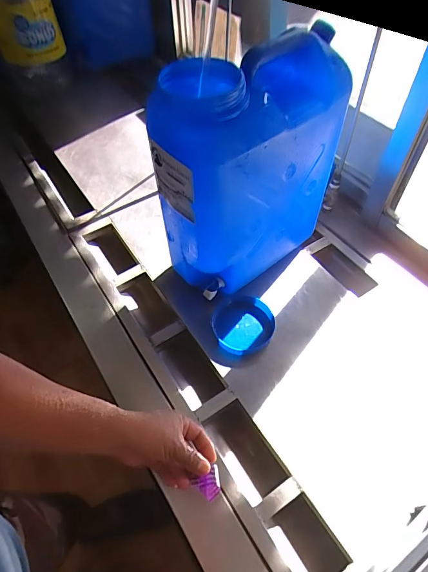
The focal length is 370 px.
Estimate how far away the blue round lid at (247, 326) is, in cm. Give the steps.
Edges: (211, 326), (275, 326)
Actual size ≈ 12.9 cm
Apparent size = 275 − 211 = 64 px
Distance = focal length × actual size / apparent size = 370 × 12.9 / 64 = 74.6 cm
